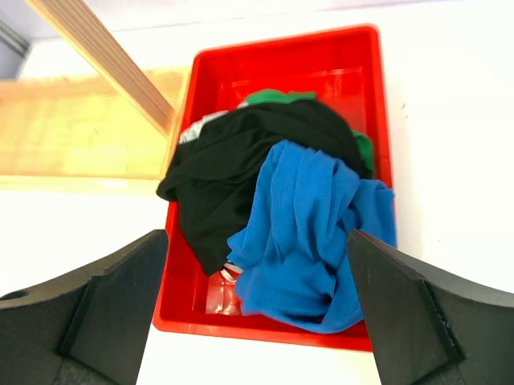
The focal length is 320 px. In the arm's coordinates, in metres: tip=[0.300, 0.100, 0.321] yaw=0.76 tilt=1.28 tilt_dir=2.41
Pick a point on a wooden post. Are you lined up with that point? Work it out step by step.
Wooden post: at (70, 16)
Going straight down, the gripper lands at: (310, 287)
Error right in the picture ≈ -0.213 m
Error up in the picture ≈ 0.263 m
Picture right, in the arm's axes = (cos(yaw), sin(yaw)) = (cos(0.76), sin(0.76)) = (0.725, 0.689)
Picture up, in the arm's axes = (-sin(yaw), cos(yaw)) = (-0.689, 0.725)
Move = error right * picture right + error up * picture up = -0.213 * (0.725, 0.689) + 0.263 * (-0.689, 0.725) = (-0.336, 0.044) m
New position = tip + move = (0.300, 0.100) + (-0.336, 0.044) = (-0.036, 0.144) m
Length of the move = sqrt((-0.336)^2 + 0.044^2) = 0.339 m
Lined up (within 0.02 m)? 0.339 >= 0.02, so no
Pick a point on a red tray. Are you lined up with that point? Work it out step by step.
Red tray: at (336, 63)
Going straight down, the gripper lands at: (310, 287)
Error right in the picture ≈ 0.059 m
Error up in the picture ≈ 0.350 m
Picture right, in the arm's axes = (cos(yaw), sin(yaw)) = (cos(0.76), sin(0.76)) = (0.725, 0.689)
Picture up, in the arm's axes = (-sin(yaw), cos(yaw)) = (-0.689, 0.725)
Move = error right * picture right + error up * picture up = 0.059 * (0.725, 0.689) + 0.350 * (-0.689, 0.725) = (-0.198, 0.294) m
New position = tip + move = (0.300, 0.100) + (-0.198, 0.294) = (0.102, 0.394) m
Length of the move = sqrt((-0.198)^2 + 0.294^2) = 0.354 m
Lined up (within 0.02 m)? 0.354 >= 0.02, so no
